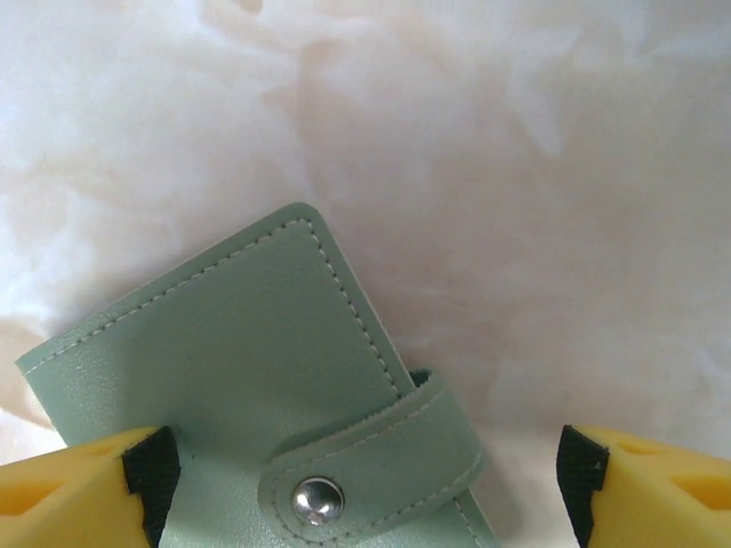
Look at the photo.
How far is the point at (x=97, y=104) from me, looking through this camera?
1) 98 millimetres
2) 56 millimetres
1)
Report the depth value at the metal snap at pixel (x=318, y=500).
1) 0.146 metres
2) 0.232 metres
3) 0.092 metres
3)
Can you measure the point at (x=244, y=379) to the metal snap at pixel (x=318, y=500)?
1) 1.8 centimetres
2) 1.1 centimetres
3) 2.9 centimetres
3)
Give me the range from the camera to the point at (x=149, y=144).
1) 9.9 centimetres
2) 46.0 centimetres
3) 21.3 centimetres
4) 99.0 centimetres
1)
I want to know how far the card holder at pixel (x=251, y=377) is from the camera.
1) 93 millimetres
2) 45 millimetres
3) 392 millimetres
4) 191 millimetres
1)
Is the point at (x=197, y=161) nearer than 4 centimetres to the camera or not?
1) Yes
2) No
2)
